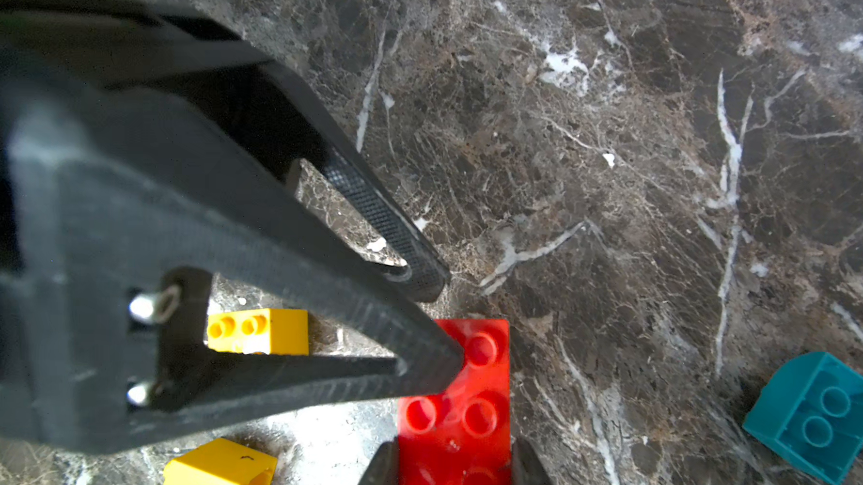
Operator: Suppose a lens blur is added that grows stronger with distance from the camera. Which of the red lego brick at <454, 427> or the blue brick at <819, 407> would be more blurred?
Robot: the blue brick
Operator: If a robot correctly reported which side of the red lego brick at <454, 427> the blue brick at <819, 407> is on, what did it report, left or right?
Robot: right
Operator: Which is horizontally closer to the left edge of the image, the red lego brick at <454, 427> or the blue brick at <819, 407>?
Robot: the red lego brick
